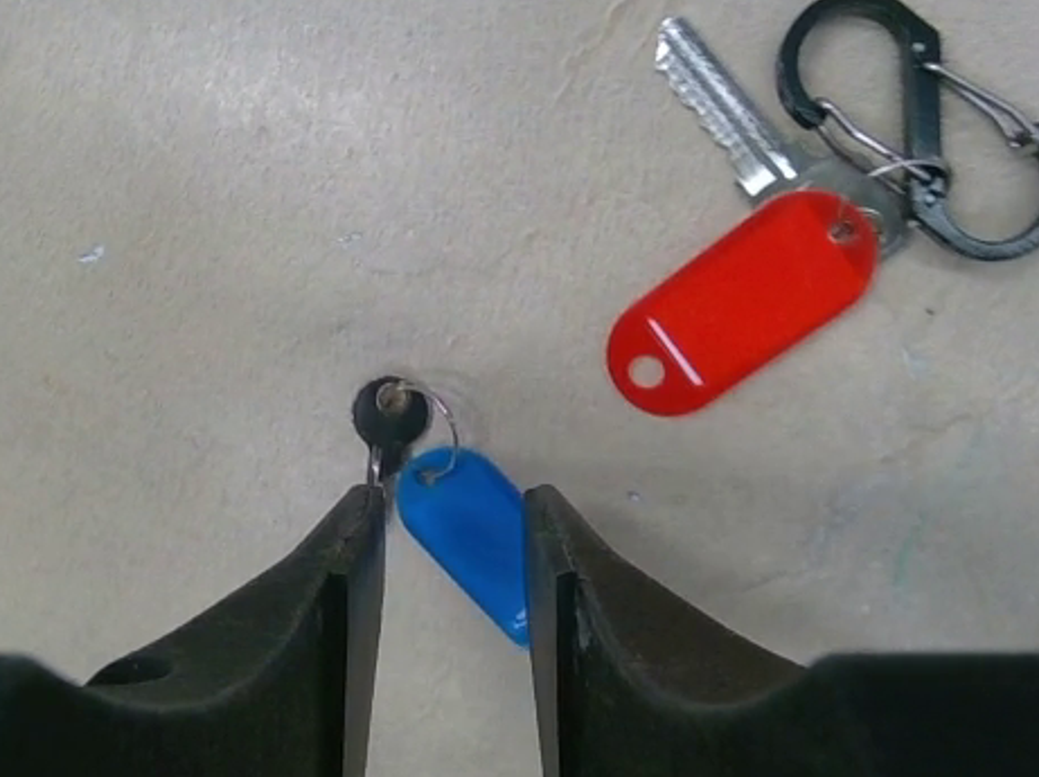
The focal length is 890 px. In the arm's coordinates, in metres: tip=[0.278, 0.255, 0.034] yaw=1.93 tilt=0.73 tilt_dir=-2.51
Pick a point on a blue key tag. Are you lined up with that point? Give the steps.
Blue key tag: at (460, 512)
Going straight down, the gripper lands at: (475, 475)
Offset right in the picture ≈ -0.003 m
Offset up in the picture ≈ -0.007 m
Picture right, in the arm's axes = (cos(yaw), sin(yaw)) = (cos(1.93), sin(1.93)) = (-0.352, 0.936)
Picture up, in the arm's axes = (-sin(yaw), cos(yaw)) = (-0.936, -0.352)
Move = offset right × picture right + offset up × picture up = -0.003 × (-0.352, 0.936) + (-0.007) × (-0.936, -0.352) = (0.008, 0.000) m
New position = tip + move = (0.278, 0.255) + (0.008, 0.000) = (0.286, 0.255) m
Length of the move = √(0.008² + 0.000²) = 0.008 m
Lined up (within 0.02 m)? 0.008 < 0.02, so yes
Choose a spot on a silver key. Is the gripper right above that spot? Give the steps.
Silver key: at (771, 167)
Going straight down, the gripper lands at: (475, 475)
Offset right in the picture ≈ 0.050 m
Offset up in the picture ≈ 0.055 m
Picture right, in the arm's axes = (cos(yaw), sin(yaw)) = (cos(1.93), sin(1.93)) = (-0.352, 0.936)
Picture up, in the arm's axes = (-sin(yaw), cos(yaw)) = (-0.936, -0.352)
Move = offset right × picture right + offset up × picture up = 0.050 × (-0.352, 0.936) + 0.055 × (-0.936, -0.352) = (-0.069, 0.027) m
New position = tip + move = (0.278, 0.255) + (-0.069, 0.027) = (0.209, 0.282) m
Length of the move = √((-0.069)² + 0.027²) = 0.074 m
Lined up (within 0.02 m)? 0.074 ≥ 0.02, so no
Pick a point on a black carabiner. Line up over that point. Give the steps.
Black carabiner: at (922, 73)
Going straight down, the gripper lands at: (475, 475)
Offset right in the picture ≈ 0.072 m
Offset up in the picture ≈ 0.068 m
Picture right, in the arm's axes = (cos(yaw), sin(yaw)) = (cos(1.93), sin(1.93)) = (-0.352, 0.936)
Picture up, in the arm's axes = (-sin(yaw), cos(yaw)) = (-0.936, -0.352)
Move = offset right × picture right + offset up × picture up = 0.072 × (-0.352, 0.936) + 0.068 × (-0.936, -0.352) = (-0.089, 0.043) m
New position = tip + move = (0.278, 0.255) + (-0.089, 0.043) = (0.189, 0.298) m
Length of the move = √((-0.089)² + 0.043²) = 0.099 m
Lined up before moving (within 0.02 m)? 0.099 ≥ 0.02, so no
